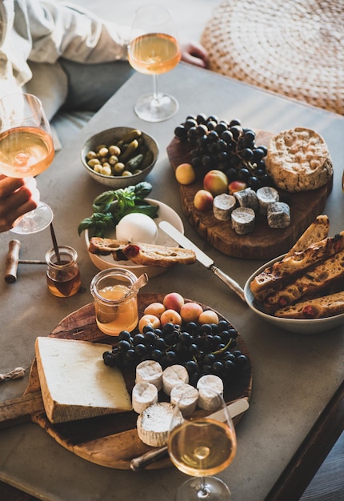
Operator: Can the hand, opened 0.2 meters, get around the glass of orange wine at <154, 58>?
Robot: yes
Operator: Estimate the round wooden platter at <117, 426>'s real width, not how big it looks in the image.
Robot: 0.32 meters
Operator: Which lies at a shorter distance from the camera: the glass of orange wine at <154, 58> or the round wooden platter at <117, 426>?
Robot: the round wooden platter
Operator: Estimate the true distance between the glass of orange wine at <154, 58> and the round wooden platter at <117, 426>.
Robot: 0.78 meters
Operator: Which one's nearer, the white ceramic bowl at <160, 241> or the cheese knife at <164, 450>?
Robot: the cheese knife
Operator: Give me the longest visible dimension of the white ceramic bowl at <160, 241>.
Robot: 0.17 meters
